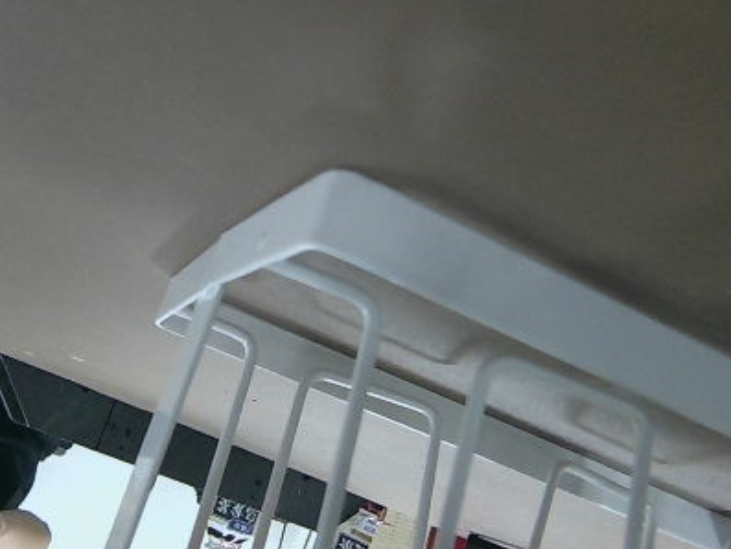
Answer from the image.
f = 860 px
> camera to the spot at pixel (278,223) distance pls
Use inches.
Roughly 6.0 in from the viewpoint.
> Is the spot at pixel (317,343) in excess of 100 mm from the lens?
Yes.
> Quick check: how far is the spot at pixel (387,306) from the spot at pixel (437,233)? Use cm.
roughly 6.9 cm
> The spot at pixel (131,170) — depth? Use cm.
I'd say 17.4 cm.
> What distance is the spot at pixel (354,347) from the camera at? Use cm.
Estimated at 25.9 cm.
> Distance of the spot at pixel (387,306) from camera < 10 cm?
No.
